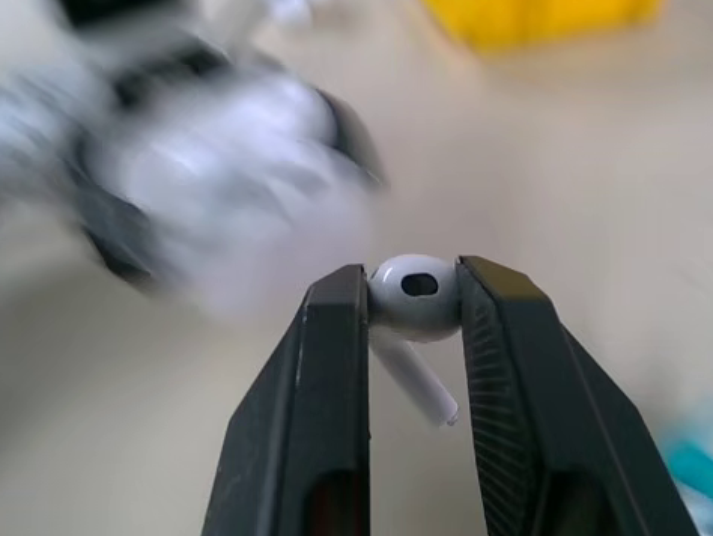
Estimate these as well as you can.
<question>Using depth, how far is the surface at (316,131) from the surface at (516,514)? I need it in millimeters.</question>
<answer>108 mm</answer>
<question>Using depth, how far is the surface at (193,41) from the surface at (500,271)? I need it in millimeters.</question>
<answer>169 mm</answer>
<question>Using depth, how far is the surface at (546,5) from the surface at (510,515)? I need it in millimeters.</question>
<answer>409 mm</answer>
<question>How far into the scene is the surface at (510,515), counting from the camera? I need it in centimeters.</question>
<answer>6.7 cm</answer>
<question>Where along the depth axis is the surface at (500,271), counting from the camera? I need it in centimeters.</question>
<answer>9.1 cm</answer>
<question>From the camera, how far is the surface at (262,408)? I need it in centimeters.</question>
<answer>6.7 cm</answer>
